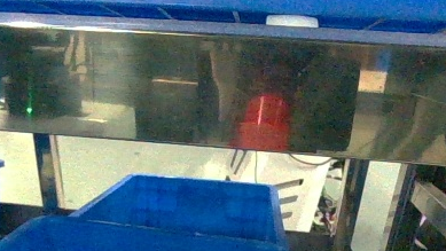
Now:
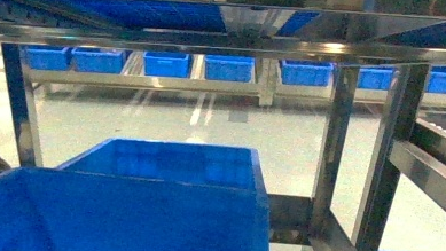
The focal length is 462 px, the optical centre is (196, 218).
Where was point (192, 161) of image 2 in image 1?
[211, 197]
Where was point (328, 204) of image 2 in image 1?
[348, 243]
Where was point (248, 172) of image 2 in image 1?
[267, 209]
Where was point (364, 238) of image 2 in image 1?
out of view
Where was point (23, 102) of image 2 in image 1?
[47, 139]
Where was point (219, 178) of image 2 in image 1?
[238, 214]
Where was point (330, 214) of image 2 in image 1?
out of view
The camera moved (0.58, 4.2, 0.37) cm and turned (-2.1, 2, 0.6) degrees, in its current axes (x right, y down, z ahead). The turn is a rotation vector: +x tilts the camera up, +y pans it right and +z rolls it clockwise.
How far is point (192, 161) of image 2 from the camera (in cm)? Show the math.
Match in image 1: (211, 197)
Lens distortion: small
With the camera's turn undone = (211, 197) rotated by (2.1, -2, -0.6) degrees = (195, 180)
Shift in y = 180 - 161 = 19 px
Pixels from centre = 180 - 218 = -38 px
Depth = (focal length * move down - pixels from centre * move ahead) / shift = (462 * 4.2 - (-38) * 0.37) / 19 = (1940.4 - (-14.06)) / 19 = 1954.46 / 19 = 102.9 cm
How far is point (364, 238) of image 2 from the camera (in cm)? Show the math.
Match in image 1: out of view, so can't triangulate
Depth: about 92.8 cm
